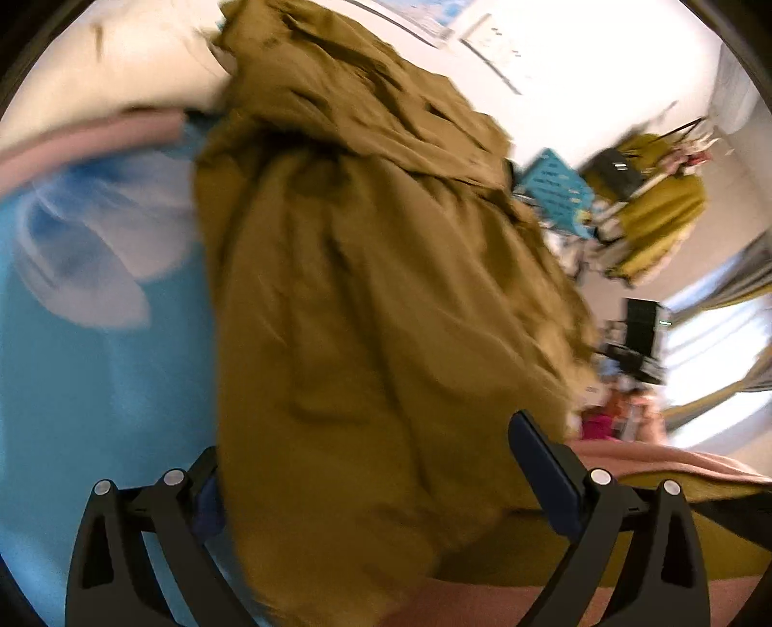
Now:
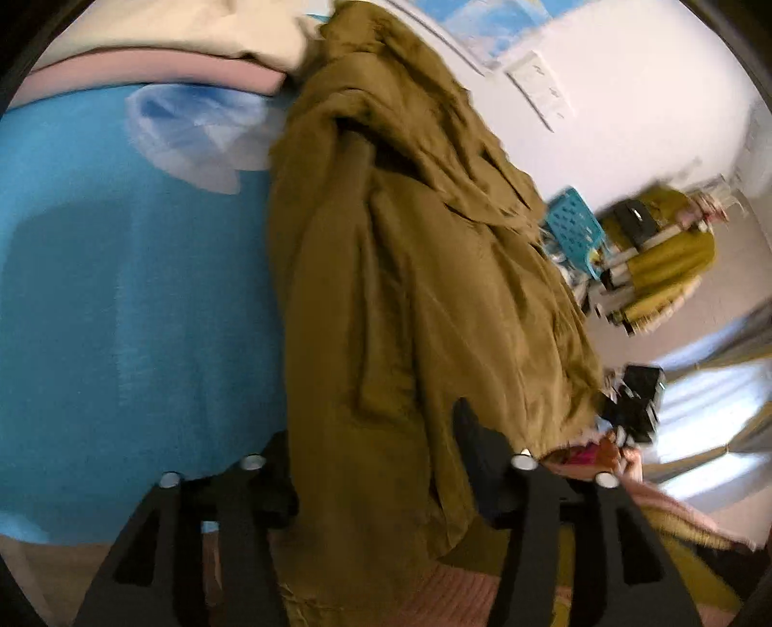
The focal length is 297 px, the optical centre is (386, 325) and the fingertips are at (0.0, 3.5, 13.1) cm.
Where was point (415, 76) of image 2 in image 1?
[333, 52]
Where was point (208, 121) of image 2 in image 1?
[98, 211]
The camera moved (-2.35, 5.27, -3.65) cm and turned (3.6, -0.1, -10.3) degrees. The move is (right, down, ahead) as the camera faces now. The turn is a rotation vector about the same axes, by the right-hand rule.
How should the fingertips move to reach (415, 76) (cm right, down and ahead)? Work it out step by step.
In image 1: (333, 52)
Lens distortion: too large to triangulate
Estimated depth ≈ 19.4 cm
Right of the camera ≈ 2.6 cm
Down from the camera ≈ -22.3 cm
From the fingertips = (right, down, depth) - fingertips = (2.6, -22.3, 19.4) - (0.0, 3.5, 13.1) = (2.6, -25.8, 6.3) cm
Between the fingers? no
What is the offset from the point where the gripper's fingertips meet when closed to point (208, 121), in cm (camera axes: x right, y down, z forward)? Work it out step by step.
In image 1: (98, 211)
Lens distortion: too large to triangulate
Estimated depth ≈ 13.1 cm
Right of the camera ≈ -11.5 cm
Down from the camera ≈ -13.2 cm
From the fingertips = (right, down, depth) - fingertips = (-11.5, -13.2, 13.1) - (0.0, 3.5, 13.1) = (-11.5, -16.7, 0.0) cm
Between the fingers? no
